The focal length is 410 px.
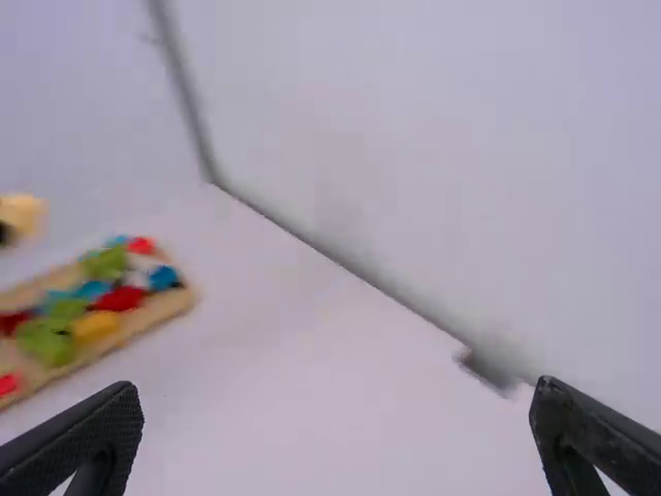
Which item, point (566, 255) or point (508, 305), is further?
point (508, 305)

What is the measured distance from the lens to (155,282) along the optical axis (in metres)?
0.61

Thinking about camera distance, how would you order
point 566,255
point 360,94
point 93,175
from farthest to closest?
1. point 93,175
2. point 360,94
3. point 566,255

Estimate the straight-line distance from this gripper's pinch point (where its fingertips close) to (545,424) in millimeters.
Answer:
47

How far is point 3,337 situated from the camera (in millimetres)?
590

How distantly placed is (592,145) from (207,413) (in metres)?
0.44

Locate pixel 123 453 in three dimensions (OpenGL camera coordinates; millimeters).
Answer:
(-46, -44, -88)

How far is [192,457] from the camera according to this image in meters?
0.40

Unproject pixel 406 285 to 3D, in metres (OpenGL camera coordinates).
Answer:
(0.104, -0.046, -0.568)

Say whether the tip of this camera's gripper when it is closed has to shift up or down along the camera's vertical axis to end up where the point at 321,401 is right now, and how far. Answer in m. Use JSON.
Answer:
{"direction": "down", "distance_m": 0.126}

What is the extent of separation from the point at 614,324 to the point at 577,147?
156 mm

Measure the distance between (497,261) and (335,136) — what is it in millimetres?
280

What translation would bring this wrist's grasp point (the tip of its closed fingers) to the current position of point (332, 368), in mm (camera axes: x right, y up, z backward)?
(0, -100, -378)

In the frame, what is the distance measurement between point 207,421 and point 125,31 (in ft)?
2.33

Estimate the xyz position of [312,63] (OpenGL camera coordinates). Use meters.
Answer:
(-0.026, 0.254, -0.542)

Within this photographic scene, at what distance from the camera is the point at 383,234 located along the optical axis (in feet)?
1.85

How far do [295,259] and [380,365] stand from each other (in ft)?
0.84

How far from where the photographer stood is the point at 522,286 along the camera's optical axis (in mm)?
409

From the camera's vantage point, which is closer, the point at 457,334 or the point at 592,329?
the point at 592,329

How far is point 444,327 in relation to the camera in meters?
0.53

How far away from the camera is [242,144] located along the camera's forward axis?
83.4 centimetres

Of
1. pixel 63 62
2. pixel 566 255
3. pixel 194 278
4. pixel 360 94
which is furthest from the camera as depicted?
pixel 63 62

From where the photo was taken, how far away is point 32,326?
0.56m

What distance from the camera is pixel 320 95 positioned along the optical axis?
21.85 inches

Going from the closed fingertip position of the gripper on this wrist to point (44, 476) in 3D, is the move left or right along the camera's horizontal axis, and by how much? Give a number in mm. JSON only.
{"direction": "left", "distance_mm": 47}

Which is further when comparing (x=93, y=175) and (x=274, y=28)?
(x=93, y=175)

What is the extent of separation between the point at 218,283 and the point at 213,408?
23.2 centimetres
